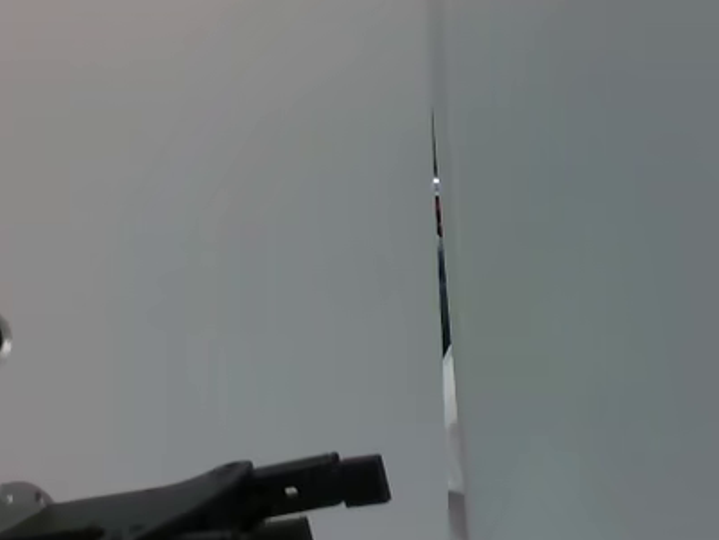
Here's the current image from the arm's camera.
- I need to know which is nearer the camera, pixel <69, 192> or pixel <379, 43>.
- Pixel <69, 192> is closer to the camera.
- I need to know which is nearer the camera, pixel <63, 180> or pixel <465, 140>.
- Pixel <63, 180> is closer to the camera.
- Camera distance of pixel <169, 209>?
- Depth: 912 mm.
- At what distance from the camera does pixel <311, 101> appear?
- The depth is 991 mm.
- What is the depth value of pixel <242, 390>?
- Maybe 925 mm.
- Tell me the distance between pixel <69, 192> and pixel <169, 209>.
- Straight line: 80 mm.
